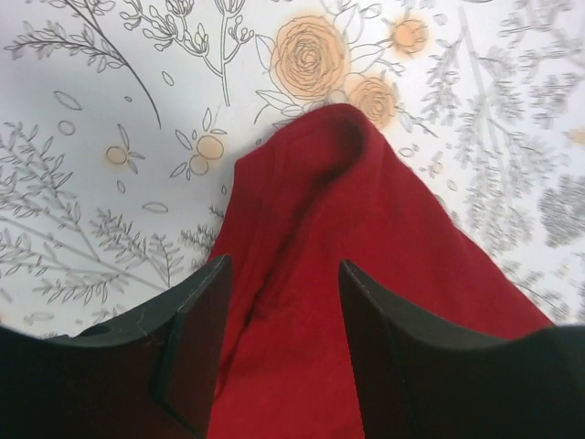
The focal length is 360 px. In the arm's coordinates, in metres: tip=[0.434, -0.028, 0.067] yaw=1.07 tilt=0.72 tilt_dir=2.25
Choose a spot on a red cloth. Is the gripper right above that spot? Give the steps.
Red cloth: pixel (324, 196)
Where the gripper would land: (259, 242)
Error right in the image ≈ 0.031 m
Error up in the image ≈ 0.024 m
Image right, in the arm's axes = (cos(yaw), sin(yaw)) = (cos(1.07), sin(1.07)) = (0.480, 0.877)
Image up, in the arm's axes = (-sin(yaw), cos(yaw)) = (-0.877, 0.480)
Move = error right × image right + error up × image up = 0.031 × (0.480, 0.877) + 0.024 × (-0.877, 0.480) = (-0.006, 0.039) m
Target = tip + move = (0.434, -0.028) + (-0.006, 0.039) = (0.428, 0.011) m
Distance to move = √((-0.006)² + 0.039²) = 0.039 m
Lined up (within 0.02 m)? 0.039 ≥ 0.02, so no
